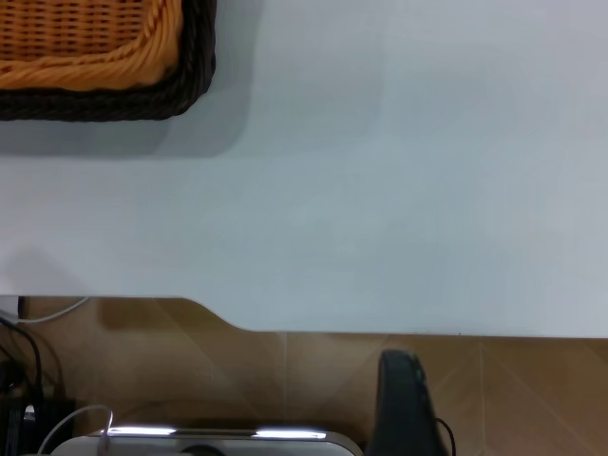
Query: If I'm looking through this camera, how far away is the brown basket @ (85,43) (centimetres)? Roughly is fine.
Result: I'd estimate 44 cm.
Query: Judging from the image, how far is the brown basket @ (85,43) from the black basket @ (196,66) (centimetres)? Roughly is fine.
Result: I'd say 13 cm.
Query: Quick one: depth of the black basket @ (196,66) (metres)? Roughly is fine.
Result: The black basket @ (196,66) sits about 0.37 m away.
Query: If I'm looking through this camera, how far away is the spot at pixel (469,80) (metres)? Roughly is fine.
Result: The spot at pixel (469,80) sits about 0.43 m away.
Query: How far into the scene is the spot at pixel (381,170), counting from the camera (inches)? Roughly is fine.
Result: Its depth is about 17 in.
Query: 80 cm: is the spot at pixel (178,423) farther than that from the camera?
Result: Yep.
